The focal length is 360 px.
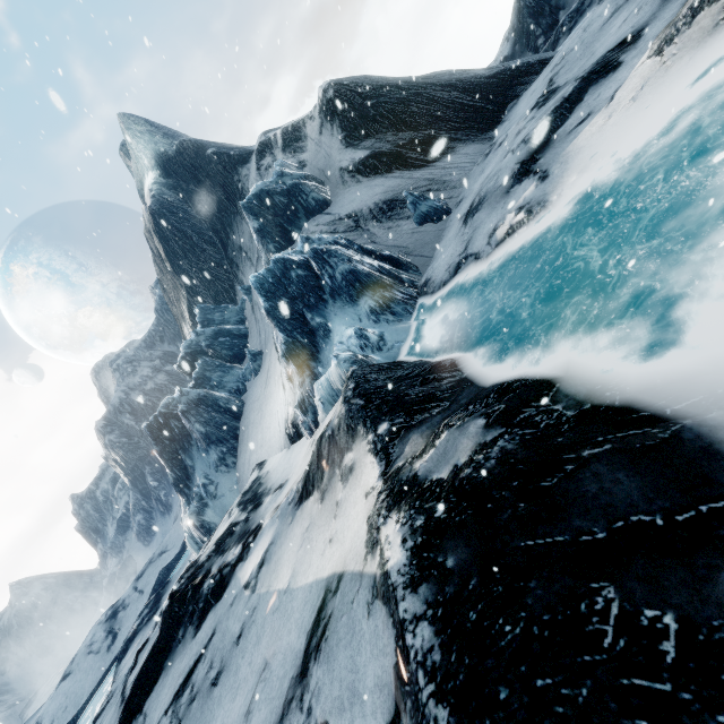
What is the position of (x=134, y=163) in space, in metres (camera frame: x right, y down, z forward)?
(-28.12, -24.49, 44.66)

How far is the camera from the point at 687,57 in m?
6.60

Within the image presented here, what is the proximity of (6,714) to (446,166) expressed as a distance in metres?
97.9

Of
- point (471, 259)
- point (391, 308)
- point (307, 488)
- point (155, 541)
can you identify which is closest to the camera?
point (307, 488)

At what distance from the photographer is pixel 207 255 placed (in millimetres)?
35531

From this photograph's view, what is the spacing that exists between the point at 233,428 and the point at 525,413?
21323 mm

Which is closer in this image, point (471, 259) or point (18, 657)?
point (471, 259)

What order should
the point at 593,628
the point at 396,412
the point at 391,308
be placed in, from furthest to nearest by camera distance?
the point at 391,308
the point at 396,412
the point at 593,628

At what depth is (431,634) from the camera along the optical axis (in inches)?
107

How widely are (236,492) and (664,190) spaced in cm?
2018

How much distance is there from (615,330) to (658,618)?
11.1 feet

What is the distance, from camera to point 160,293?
7081cm

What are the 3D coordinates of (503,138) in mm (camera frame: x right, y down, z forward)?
(5766, -9075, 14703)

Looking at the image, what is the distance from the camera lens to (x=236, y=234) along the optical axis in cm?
3388

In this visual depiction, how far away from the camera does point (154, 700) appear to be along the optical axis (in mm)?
8906

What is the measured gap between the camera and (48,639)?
223 feet

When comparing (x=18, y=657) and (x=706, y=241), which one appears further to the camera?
(x=18, y=657)

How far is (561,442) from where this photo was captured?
3369mm

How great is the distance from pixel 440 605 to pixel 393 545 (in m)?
0.95

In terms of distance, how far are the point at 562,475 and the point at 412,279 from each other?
473 inches

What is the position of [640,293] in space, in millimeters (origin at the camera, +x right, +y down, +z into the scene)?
(3521, -864, 4570)

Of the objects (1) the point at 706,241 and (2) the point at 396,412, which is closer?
(1) the point at 706,241

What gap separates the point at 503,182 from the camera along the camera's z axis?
1093 centimetres
